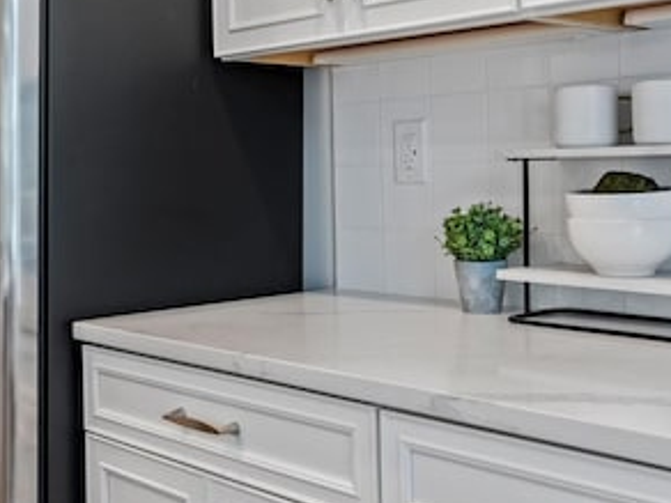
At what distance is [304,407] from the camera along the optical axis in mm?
1411

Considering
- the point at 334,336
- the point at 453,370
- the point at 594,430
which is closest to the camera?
the point at 594,430

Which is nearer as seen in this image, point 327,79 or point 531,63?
point 531,63

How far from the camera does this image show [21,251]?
1692mm

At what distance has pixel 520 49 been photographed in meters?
1.86

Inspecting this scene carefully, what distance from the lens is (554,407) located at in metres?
1.15

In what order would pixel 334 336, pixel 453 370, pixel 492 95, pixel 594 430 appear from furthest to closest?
pixel 492 95 → pixel 334 336 → pixel 453 370 → pixel 594 430

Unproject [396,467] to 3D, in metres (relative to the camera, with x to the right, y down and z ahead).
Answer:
(0.07, 0.27, 1.31)

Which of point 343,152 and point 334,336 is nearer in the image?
point 334,336

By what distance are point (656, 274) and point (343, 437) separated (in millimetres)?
609

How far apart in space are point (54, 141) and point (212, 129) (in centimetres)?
37

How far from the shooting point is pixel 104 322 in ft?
5.76

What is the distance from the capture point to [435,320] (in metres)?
1.77

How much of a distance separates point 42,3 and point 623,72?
3.29ft

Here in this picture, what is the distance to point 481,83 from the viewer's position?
6.33 feet

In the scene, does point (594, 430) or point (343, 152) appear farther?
point (343, 152)

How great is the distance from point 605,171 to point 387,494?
0.75 metres

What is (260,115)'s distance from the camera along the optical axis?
209 centimetres

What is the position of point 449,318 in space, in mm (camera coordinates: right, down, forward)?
(195, 114, 1797)

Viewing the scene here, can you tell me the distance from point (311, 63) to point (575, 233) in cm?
68

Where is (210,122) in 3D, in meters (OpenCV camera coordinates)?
(-0.25, -0.26, 1.99)

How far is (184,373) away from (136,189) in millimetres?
426

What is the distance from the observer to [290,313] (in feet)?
6.12
